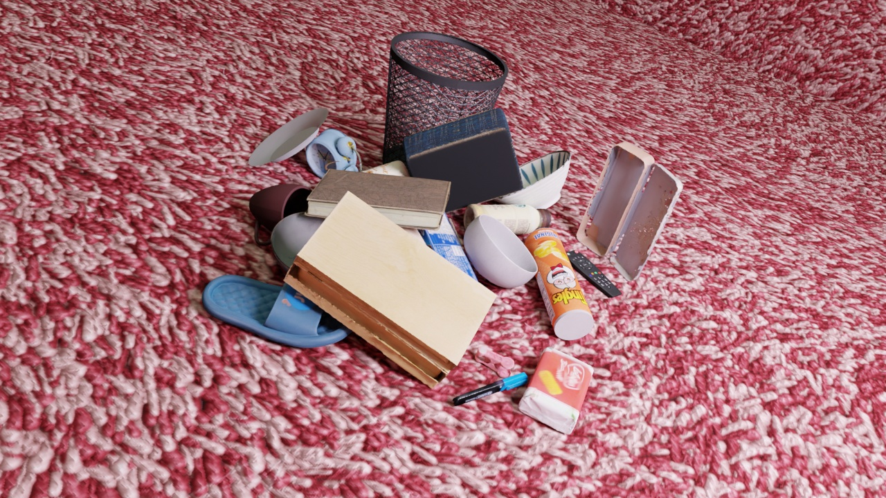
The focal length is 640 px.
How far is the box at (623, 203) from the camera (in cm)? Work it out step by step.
Edges: (651, 156), (599, 256)
Actual size: about 19.8 cm
Size in pixels = sqrt((651 - 599)^2 + (256 - 156)^2) = 113 px
Depth = focal length * actual size / size in pixels = 640 * 19.8 / 113 = 112.1 cm
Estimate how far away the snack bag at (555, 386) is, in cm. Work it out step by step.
Edges: (574, 357), (543, 423)
Actual size: about 10.1 cm
Size in pixels = sqrt((574 - 543)^2 + (423 - 357)^2) = 73 px
Depth = focal length * actual size / size in pixels = 640 * 10.1 / 73 = 88.5 cm
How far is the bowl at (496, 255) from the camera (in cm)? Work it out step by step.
Edges: (469, 223), (524, 283)
Actual size: about 13.4 cm
Size in pixels = sqrt((524 - 469)^2 + (283 - 223)^2) = 81 px
Depth = focal length * actual size / size in pixels = 640 * 13.4 / 81 = 105.9 cm
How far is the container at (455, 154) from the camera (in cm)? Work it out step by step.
Edges: (409, 173), (512, 141)
Actual size: about 19.2 cm
Size in pixels = sqrt((512 - 409)^2 + (173 - 141)^2) = 108 px
Depth = focal length * actual size / size in pixels = 640 * 19.2 / 108 = 113.8 cm
